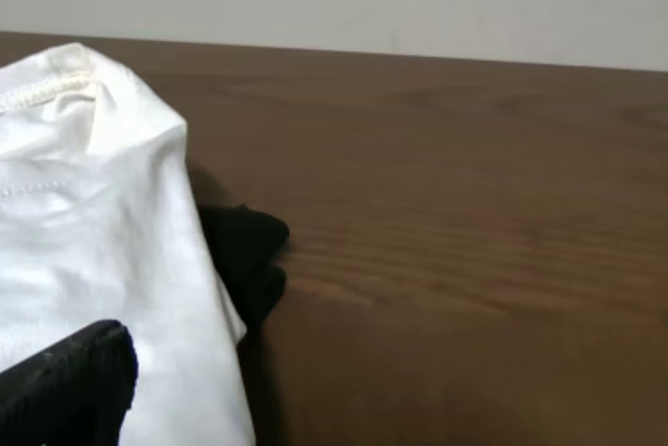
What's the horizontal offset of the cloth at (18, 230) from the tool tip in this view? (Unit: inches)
Approximately 5.6 in to the left.
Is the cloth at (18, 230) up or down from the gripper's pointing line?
Move the gripper down.
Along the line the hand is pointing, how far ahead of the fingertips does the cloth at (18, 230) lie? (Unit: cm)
Approximately 10.4 cm.
